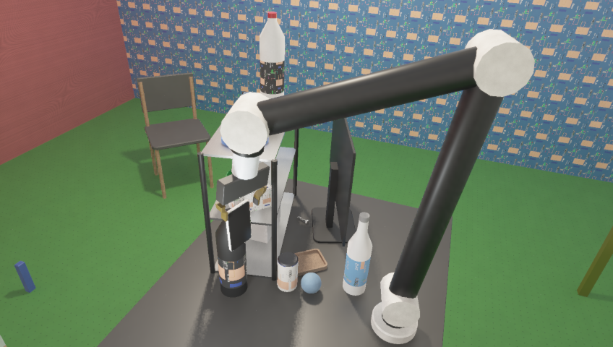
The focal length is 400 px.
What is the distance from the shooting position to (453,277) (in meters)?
2.573

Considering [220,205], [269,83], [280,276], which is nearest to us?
[220,205]

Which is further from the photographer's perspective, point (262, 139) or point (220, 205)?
point (220, 205)

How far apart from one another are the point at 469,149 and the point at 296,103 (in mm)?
383

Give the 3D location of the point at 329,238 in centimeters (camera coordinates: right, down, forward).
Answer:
(8.7, 24.9, 154.5)

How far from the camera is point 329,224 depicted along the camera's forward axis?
159.1 cm

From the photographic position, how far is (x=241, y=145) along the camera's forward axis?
0.883 meters

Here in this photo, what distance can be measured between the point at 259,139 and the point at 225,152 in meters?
0.312

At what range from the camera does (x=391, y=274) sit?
1.189 m

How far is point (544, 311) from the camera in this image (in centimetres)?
237.0

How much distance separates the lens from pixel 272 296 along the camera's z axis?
1.303m

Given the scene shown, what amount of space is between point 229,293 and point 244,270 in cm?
9.2

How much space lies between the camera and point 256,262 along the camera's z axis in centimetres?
141.8

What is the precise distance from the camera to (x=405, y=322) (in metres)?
1.134

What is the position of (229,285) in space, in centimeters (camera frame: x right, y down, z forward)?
(-24.2, 35.3, 126.4)

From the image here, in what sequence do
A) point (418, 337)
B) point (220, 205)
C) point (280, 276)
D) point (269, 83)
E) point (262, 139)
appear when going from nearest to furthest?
point (262, 139), point (220, 205), point (418, 337), point (280, 276), point (269, 83)

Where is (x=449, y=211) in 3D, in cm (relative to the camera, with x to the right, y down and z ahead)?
(34.0, 9.0, 95.3)

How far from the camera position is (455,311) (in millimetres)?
2345

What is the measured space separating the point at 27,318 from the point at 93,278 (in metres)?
0.373

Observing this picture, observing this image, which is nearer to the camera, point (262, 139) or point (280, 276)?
point (262, 139)

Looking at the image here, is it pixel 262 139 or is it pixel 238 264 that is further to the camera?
pixel 238 264

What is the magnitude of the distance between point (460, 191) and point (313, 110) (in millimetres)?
390

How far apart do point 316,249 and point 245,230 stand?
0.434 metres
